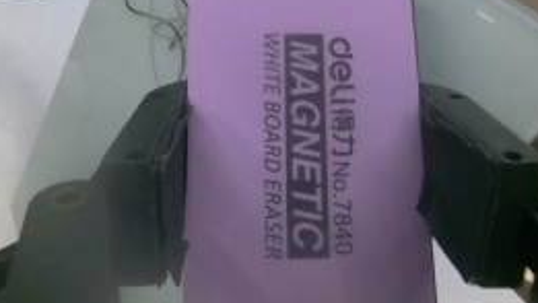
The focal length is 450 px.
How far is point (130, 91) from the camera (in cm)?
22.2
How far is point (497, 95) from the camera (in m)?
0.115
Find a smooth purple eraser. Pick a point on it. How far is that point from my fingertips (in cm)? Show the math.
Where the fingertips would meet: at (296, 114), depth ≈ 11.2 cm
Smooth purple eraser: at (308, 258), depth ≈ 8.3 cm
Forward = object depth - fingertip depth = 8.3 - 11.2 = -2.9 cm
Right of the fingertips ≈ 0.0 cm
Down from the fingertips ≈ 2.5 cm
Distance = sqrt(forward^2 + right^2 + down^2) = sqrt((-2.9)^2 + 0.0^2 + 2.5^2) = 3.8 cm
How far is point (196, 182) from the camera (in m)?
0.086
